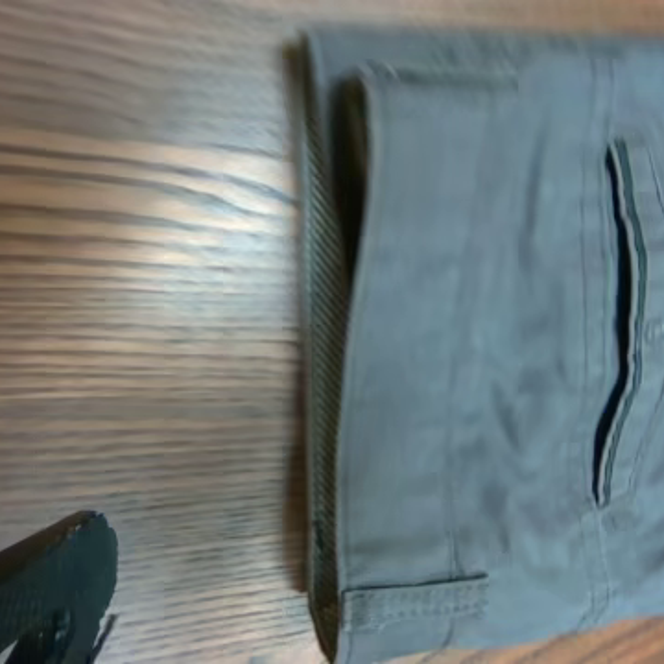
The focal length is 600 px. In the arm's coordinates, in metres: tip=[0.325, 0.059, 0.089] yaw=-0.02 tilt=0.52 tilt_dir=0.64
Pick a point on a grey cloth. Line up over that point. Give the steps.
Grey cloth: pixel (648, 288)
Where the gripper would land: (264, 396)
Error right in the image ≈ 0.121 m
Error up in the image ≈ 0.033 m
Image right, in the arm's axes = (cos(yaw), sin(yaw)) = (cos(-0.02), sin(-0.02)) = (1.000, -0.020)
Image up, in the arm's axes = (-sin(yaw), cos(yaw)) = (0.020, 1.000)
Move = error right * image right + error up * image up = 0.121 * (1.000, -0.020) + 0.033 * (0.020, 1.000) = (0.122, 0.031) m
Goal = tip + move = (0.325, 0.059) + (0.122, 0.031) = (0.447, 0.090) m
Length of the move = sqrt(0.122^2 + 0.031^2) = 0.126 m
Already lined up (within 0.02 m)? 0.126 >= 0.02, so no
